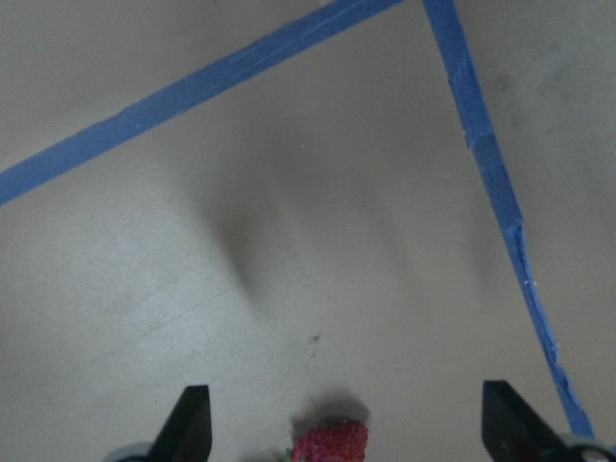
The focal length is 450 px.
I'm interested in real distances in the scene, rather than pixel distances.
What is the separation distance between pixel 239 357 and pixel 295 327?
0.088ft

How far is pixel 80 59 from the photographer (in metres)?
0.152

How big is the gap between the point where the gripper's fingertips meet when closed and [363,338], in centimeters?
3.5

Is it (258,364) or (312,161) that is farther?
(258,364)

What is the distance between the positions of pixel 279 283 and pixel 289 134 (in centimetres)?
5.9

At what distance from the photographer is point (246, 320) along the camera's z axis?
18.4 centimetres

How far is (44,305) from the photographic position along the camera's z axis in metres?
0.175

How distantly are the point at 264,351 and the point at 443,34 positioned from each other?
5.56 inches

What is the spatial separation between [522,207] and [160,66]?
0.483 ft

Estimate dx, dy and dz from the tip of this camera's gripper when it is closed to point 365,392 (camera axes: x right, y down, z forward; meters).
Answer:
(0.013, 0.013, 0.038)

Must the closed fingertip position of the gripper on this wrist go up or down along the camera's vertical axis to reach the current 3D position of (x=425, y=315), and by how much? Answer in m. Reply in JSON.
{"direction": "up", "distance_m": 0.023}

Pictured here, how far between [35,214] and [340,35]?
0.422ft

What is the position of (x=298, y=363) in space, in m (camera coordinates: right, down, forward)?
(-0.005, 0.056, 0.192)

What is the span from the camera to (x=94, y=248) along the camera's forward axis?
17.0 centimetres

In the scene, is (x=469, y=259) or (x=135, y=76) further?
(x=469, y=259)

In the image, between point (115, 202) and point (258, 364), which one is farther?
point (258, 364)

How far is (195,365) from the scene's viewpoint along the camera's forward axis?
0.188 metres

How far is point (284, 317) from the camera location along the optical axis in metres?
0.185

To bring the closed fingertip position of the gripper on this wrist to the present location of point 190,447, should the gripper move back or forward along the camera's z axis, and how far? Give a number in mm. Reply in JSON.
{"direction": "back", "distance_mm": 38}

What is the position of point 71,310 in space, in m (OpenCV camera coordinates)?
(-0.094, 0.031, 0.176)

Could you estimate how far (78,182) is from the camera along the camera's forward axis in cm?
16.3

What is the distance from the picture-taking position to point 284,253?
177 mm

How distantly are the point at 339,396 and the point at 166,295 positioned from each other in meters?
0.087

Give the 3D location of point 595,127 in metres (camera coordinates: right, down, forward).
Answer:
(0.111, -0.041, 0.173)

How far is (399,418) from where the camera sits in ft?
0.669
